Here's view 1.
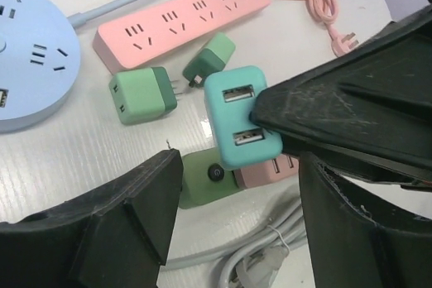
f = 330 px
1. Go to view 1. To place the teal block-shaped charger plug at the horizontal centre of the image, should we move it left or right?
right
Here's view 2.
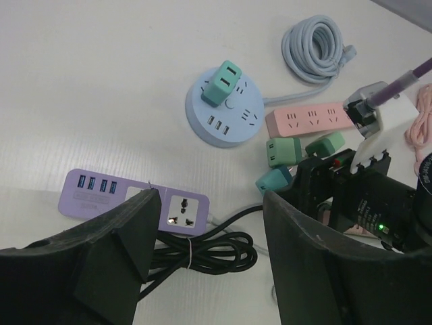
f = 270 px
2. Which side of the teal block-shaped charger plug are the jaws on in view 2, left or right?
left
